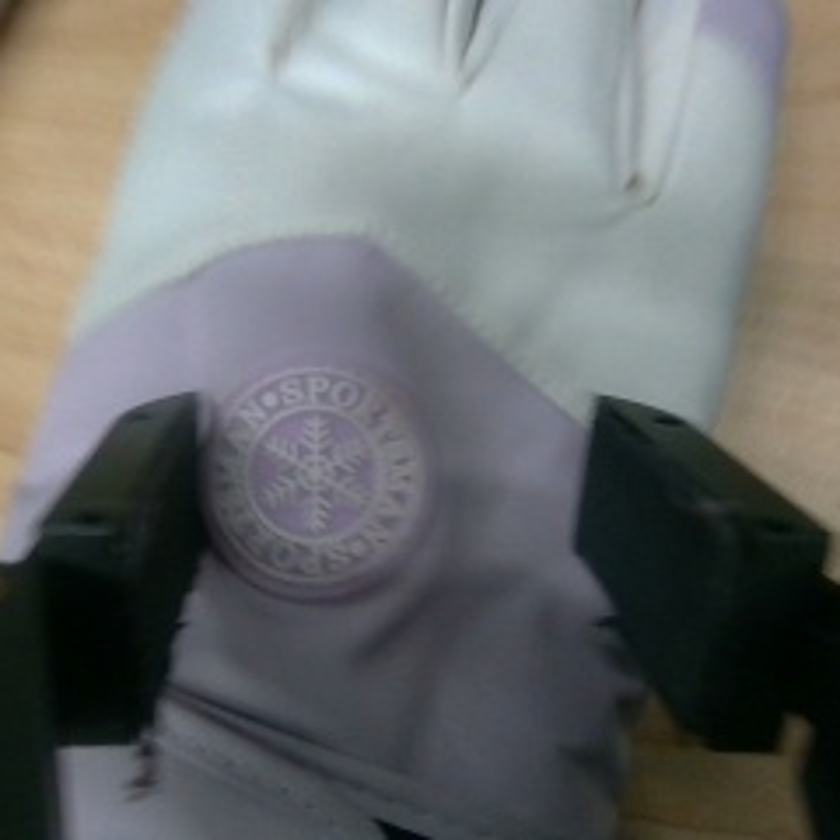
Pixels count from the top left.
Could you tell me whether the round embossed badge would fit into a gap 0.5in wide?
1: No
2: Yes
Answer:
1
